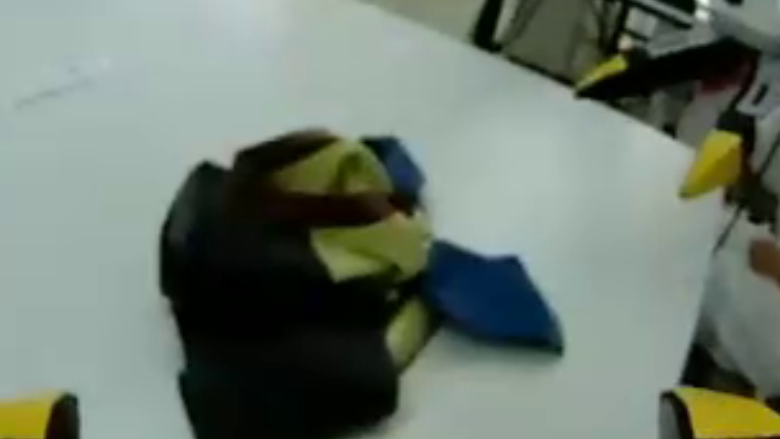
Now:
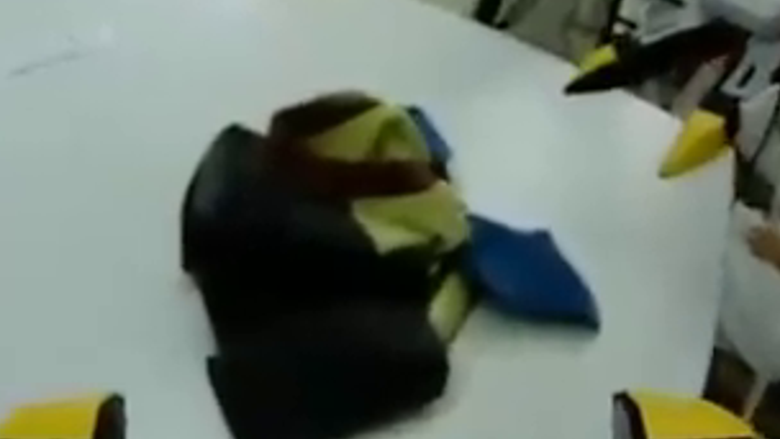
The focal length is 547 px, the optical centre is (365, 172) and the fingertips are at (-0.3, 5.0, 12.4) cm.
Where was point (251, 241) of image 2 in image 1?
[219, 269]
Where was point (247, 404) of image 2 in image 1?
[212, 418]
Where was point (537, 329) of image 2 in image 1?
[499, 353]
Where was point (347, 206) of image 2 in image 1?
[307, 236]
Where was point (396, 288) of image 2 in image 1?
[353, 315]
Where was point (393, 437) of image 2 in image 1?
out of view
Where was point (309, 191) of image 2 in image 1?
[272, 222]
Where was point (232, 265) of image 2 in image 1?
[201, 292]
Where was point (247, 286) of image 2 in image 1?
[214, 311]
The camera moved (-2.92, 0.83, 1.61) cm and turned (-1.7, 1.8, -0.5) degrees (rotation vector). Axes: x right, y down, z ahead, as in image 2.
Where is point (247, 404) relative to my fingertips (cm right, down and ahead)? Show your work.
Match in image 1: (212, 418)
Lens distortion: too large to triangulate
Estimated depth ≈ 20.9 cm
Right of the camera ≈ -4.9 cm
Down from the camera ≈ 9.6 cm
Offset = (right, down, depth) - fingertips = (-4.9, 9.6, 20.9) - (-0.3, 5.0, 12.4) = (-4.6, 4.6, 8.5) cm
Between the fingers? no
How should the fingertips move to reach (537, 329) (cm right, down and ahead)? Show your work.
Match in image 1: (499, 353)
Lens distortion: small
With the camera's turn undone = (499, 353) rotated by (1.7, -1.8, 0.5) degrees = (478, 335)
Disparity in x = 478 - 537 = -59 px
Pixels from centre = 478 - 365 = 113 px
Depth = (focal length * move right - pixels from centre * move ahead) / disparity = (547 * (-2.92) - 113 * 1.61) / (-59) = (-1597.24 - 181.93) / (-59) = -1779.17 / (-59) = 30.2 cm
Right of the camera ≈ 10.2 cm
Down from the camera ≈ 9.3 cm
Offset = (right, down, depth) - fingertips = (10.2, 9.3, 30.2) - (-0.3, 5.0, 12.4) = (10.5, 4.3, 17.8) cm
Between the fingers? no
